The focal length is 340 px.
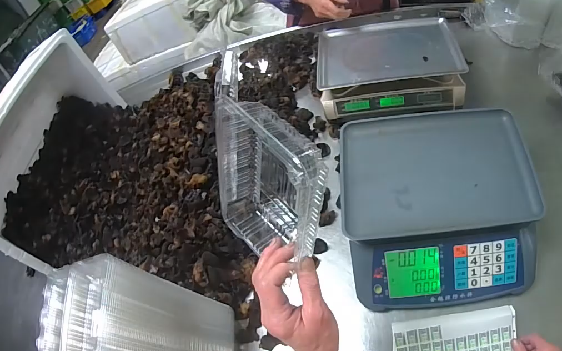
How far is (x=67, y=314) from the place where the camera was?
1.391 ft

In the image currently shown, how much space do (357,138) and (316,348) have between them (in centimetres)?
40.1

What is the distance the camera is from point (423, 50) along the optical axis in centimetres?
73.6

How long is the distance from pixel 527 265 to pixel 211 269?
0.580 m

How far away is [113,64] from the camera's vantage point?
83.26 inches

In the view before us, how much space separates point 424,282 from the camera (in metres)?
0.510

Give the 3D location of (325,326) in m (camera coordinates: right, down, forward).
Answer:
(0.040, 0.147, 0.309)

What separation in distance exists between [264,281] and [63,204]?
2.674 ft

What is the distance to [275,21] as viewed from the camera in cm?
176.1

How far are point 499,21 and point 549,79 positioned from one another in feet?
0.779

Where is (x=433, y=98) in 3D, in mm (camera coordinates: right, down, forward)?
(337, -183, 708)

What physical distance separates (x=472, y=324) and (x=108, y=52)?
9.309 feet

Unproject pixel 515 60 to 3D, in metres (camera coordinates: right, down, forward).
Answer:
(0.685, -0.381, 0.825)

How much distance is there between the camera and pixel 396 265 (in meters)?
0.521

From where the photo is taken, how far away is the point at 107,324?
14.47 inches

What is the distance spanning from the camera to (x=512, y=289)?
18.30 inches

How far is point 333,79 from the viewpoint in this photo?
0.754 m
